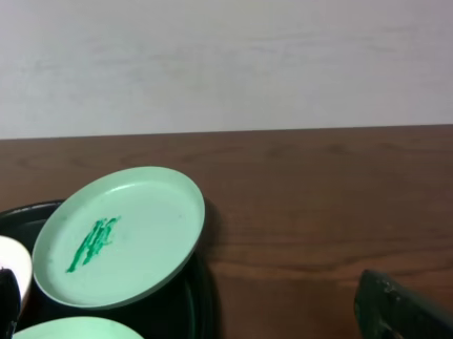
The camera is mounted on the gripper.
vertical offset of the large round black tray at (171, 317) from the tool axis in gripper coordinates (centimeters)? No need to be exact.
The gripper's vertical error to the large round black tray at (171, 317), expressed in its own frame, is 16 cm down.
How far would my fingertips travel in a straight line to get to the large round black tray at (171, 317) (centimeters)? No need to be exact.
About 21 cm from the large round black tray at (171, 317).
